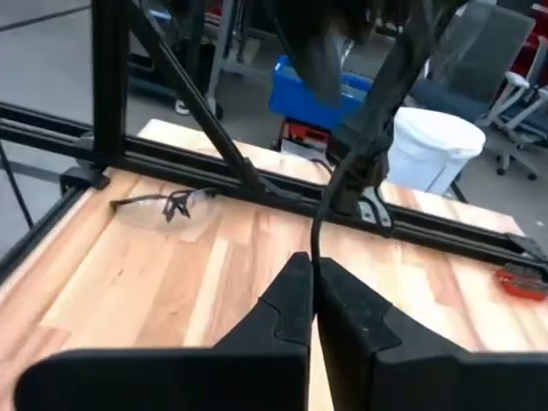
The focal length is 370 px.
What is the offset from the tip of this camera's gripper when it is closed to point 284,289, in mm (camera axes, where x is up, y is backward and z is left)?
(1, 28, 10)

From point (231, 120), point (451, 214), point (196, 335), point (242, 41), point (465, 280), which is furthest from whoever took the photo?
point (242, 41)

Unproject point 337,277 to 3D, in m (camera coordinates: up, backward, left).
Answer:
(-0.017, -0.088, -0.015)

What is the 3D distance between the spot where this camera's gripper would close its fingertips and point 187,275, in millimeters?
342

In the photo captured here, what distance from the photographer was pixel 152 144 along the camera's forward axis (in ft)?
1.93

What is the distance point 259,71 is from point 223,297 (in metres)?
2.27

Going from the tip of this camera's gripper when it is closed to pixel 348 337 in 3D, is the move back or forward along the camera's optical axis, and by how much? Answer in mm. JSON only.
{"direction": "back", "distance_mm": 39}

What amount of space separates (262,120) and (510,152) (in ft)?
7.52

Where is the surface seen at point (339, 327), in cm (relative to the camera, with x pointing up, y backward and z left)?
(-2.5, -7.5, -1.3)

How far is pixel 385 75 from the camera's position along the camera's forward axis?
1.586 feet

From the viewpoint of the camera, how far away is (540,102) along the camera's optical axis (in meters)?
2.87

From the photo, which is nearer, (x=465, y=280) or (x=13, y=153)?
(x=465, y=280)

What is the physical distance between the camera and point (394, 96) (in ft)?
1.59

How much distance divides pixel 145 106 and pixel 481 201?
235.9cm

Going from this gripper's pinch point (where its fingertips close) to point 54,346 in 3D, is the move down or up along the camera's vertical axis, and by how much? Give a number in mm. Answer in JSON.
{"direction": "down", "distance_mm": 105}

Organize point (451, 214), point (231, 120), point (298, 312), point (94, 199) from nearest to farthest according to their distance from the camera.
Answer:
point (298, 312)
point (94, 199)
point (451, 214)
point (231, 120)

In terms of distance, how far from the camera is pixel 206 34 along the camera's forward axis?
248.9cm

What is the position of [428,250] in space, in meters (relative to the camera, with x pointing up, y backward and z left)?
(-0.073, -0.590, -0.249)

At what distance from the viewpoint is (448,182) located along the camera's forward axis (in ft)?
5.78

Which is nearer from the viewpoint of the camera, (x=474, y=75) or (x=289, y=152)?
(x=289, y=152)

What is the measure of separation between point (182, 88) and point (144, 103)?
2.09m

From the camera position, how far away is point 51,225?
435mm

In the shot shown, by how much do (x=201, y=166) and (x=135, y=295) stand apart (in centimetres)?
25.9

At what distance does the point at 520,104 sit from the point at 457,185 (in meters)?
1.04

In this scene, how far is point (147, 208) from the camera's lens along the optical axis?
1.638 feet

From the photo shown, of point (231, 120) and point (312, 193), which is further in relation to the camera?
point (231, 120)

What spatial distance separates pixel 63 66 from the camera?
98.00 inches
